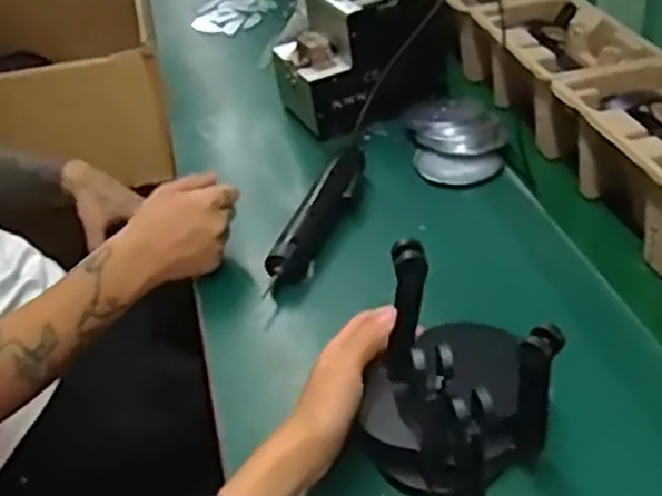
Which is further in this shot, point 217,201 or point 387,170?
point 387,170

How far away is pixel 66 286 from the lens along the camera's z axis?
2.271 ft

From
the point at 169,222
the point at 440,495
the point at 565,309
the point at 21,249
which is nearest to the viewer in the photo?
the point at 440,495

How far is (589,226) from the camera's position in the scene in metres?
0.801

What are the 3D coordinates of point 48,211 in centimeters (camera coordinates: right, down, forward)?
(-36.0, -4.7, 105.9)

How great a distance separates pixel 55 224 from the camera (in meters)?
1.078

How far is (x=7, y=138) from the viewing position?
1171 millimetres

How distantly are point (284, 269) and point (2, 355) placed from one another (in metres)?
0.236

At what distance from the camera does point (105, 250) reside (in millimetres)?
705

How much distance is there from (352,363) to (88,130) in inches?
31.51

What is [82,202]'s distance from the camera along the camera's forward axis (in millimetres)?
1054

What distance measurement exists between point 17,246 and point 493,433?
2.067 feet

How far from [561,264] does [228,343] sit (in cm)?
29.6

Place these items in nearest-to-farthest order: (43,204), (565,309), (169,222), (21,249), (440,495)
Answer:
(440,495)
(565,309)
(169,222)
(21,249)
(43,204)

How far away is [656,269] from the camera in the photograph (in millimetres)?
687

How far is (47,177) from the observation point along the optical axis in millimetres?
1040

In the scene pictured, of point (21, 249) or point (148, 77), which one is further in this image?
point (148, 77)

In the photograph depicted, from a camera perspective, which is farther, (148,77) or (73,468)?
(148,77)

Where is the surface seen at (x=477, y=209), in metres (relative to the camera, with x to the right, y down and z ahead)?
(0.149, -0.039, 0.793)

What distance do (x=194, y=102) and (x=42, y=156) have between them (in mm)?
230

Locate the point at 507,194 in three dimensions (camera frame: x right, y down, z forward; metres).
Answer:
(0.183, -0.056, 0.805)

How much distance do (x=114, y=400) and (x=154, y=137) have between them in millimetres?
476

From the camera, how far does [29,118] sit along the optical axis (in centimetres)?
115.2
